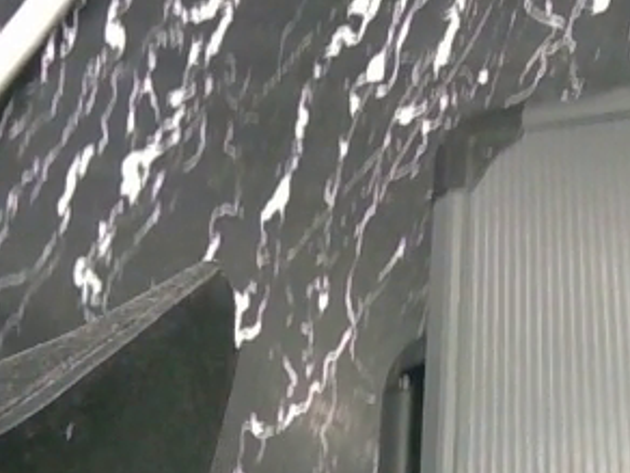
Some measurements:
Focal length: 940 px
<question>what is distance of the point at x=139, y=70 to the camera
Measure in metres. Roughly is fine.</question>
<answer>Around 0.74 metres.</answer>
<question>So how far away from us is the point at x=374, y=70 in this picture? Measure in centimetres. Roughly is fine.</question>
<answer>Maybe 64 centimetres.</answer>
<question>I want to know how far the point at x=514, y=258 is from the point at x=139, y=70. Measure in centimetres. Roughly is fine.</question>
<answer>Around 42 centimetres.</answer>
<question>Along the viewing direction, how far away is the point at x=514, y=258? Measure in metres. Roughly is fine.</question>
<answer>Somewhere near 0.42 metres.</answer>
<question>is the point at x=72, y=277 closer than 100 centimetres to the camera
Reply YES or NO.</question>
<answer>YES</answer>
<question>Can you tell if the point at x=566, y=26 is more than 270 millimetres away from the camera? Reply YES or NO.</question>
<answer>YES</answer>
